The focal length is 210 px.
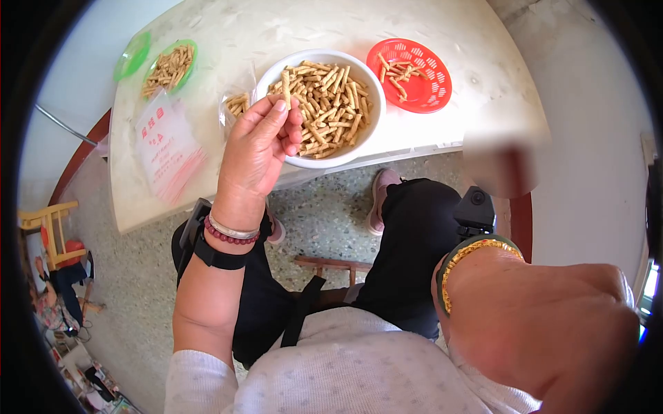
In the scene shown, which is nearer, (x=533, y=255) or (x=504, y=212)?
(x=533, y=255)

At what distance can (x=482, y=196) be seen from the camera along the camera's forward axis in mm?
132

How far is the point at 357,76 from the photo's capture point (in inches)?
11.66

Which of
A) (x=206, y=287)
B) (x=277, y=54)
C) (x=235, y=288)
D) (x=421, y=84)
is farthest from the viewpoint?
(x=421, y=84)

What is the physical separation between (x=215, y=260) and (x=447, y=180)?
907 millimetres

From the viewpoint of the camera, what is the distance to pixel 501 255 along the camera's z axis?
91mm

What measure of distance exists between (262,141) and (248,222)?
0.09 meters

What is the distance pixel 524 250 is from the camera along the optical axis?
2.670ft

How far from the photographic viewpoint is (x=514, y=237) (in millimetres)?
906

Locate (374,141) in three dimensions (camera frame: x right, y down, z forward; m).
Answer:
(0.062, -0.124, 0.355)

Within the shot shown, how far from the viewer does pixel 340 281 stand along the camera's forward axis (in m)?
0.83

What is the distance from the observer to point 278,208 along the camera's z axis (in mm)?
778

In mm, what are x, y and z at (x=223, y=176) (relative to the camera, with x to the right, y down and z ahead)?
(-115, -36, 186)

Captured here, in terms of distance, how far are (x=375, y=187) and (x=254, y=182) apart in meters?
0.63

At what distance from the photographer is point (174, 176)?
31.2 cm

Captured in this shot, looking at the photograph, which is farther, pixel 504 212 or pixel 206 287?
pixel 504 212

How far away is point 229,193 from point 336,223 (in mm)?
627

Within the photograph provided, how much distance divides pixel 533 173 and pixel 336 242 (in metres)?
1.00

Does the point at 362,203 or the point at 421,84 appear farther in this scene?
the point at 362,203

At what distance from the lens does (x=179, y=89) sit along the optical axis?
0.28 m

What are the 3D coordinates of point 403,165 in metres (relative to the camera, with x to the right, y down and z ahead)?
(0.254, -0.190, 0.814)

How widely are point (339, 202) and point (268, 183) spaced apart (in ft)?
1.90

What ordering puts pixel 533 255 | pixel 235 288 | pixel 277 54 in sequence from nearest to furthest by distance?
pixel 235 288 < pixel 277 54 < pixel 533 255
